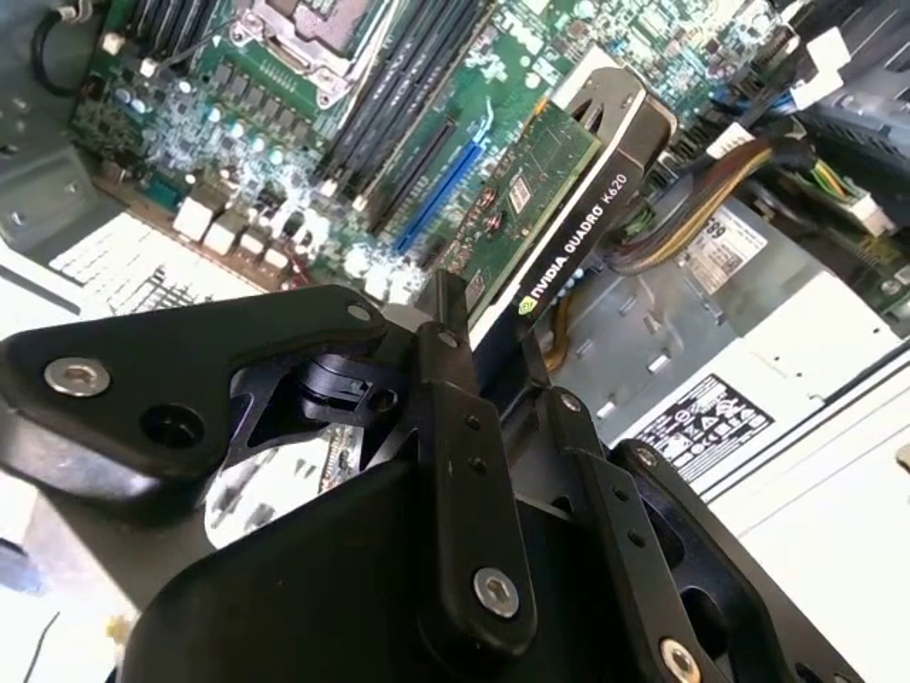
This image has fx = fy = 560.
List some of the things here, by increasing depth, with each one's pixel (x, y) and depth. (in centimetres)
- black yellow cable bundle: [633, 256]; 30.5 cm
- black memory slot: [171, 26]; 31.2 cm
- black memory slot: [444, 29]; 31.3 cm
- black memory slot: [371, 104]; 33.3 cm
- black memory slot: [417, 167]; 34.9 cm
- black memory slot: [371, 154]; 34.9 cm
- green computer motherboard: [364, 189]; 35.3 cm
- blue expansion slot: [440, 194]; 35.9 cm

